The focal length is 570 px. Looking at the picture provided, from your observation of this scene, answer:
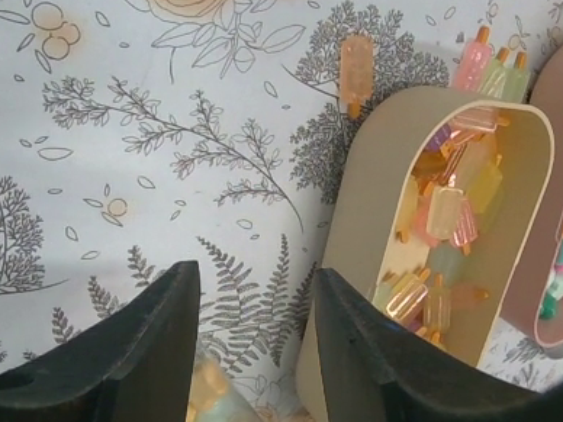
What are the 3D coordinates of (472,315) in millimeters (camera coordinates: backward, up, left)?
(-318, -58, -105)

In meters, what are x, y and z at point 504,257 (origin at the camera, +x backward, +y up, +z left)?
(-0.300, -0.024, -0.116)

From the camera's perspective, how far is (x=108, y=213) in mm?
213

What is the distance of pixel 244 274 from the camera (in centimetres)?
26.0

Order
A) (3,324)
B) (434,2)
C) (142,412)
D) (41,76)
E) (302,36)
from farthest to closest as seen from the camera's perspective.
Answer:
(434,2)
(302,36)
(3,324)
(41,76)
(142,412)

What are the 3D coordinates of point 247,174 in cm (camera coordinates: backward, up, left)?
(-24.0, 1.5, 1.4)

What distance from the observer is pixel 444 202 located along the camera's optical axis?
0.290m

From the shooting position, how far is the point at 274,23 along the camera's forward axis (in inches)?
8.63

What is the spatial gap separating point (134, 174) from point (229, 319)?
0.090 meters

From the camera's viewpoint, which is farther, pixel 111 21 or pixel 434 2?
pixel 434 2

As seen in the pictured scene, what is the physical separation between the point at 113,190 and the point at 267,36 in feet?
0.273

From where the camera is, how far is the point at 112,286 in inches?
8.89

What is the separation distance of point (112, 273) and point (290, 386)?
13.2 cm

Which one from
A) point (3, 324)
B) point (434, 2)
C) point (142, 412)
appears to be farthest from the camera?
point (434, 2)

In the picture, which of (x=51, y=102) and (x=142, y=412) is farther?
(x=51, y=102)

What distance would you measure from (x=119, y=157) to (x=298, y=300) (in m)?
0.123

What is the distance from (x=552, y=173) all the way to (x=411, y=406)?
284 mm

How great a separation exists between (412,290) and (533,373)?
0.739ft

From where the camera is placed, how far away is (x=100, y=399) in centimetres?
6.5

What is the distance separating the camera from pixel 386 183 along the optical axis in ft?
0.769

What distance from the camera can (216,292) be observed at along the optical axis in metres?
0.255

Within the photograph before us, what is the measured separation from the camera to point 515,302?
1.130 ft

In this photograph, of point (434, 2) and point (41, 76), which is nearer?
point (41, 76)
